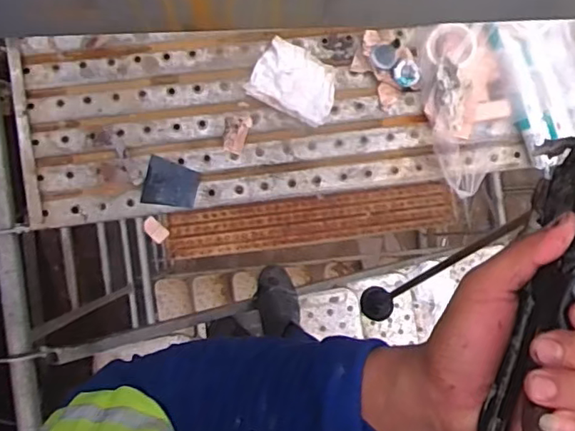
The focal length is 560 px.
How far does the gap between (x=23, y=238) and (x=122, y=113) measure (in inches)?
11.64

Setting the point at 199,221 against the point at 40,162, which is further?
the point at 199,221

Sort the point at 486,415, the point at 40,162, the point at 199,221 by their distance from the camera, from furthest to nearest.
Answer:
1. the point at 199,221
2. the point at 40,162
3. the point at 486,415

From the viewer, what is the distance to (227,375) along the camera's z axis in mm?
387

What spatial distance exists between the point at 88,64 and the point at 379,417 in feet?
3.025

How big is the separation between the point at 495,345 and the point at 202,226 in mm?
2696

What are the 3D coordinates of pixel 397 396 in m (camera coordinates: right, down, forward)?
(0.065, 0.106, 0.330)

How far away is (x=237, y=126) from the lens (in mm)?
1052

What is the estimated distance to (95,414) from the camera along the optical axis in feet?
1.224

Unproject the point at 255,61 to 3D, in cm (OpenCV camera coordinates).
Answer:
(-6.2, -29.4, 107.4)

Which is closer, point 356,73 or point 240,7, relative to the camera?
point 240,7

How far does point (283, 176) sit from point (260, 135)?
89mm

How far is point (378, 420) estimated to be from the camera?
0.337 metres

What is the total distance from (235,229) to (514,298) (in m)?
2.685

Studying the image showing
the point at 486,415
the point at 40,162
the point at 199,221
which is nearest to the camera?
the point at 486,415

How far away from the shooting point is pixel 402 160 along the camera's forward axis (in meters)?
1.089

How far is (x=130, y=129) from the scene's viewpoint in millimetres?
1038

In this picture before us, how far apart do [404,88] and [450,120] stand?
4.20 inches

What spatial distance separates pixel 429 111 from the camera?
109.3 cm

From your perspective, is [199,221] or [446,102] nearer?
[446,102]

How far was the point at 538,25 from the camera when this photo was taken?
107.2 cm

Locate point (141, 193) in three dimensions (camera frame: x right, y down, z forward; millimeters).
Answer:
(-272, -42, 1051)

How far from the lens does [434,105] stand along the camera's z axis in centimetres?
108.5
